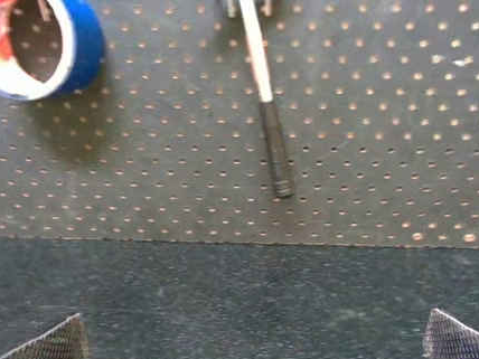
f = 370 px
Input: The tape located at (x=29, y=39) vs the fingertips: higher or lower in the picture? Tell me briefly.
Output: In the picture, the tape located at (x=29, y=39) appears higher than the fingertips.
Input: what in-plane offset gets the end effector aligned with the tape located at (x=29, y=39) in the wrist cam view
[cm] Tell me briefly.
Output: Slide 20.0 cm left and 5.1 cm up.
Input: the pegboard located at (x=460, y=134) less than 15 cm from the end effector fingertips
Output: no
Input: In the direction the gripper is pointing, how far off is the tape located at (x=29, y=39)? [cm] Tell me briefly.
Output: 26.6 cm from the fingertips.
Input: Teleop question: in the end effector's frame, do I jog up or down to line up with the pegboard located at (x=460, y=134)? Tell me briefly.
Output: You'd move down.
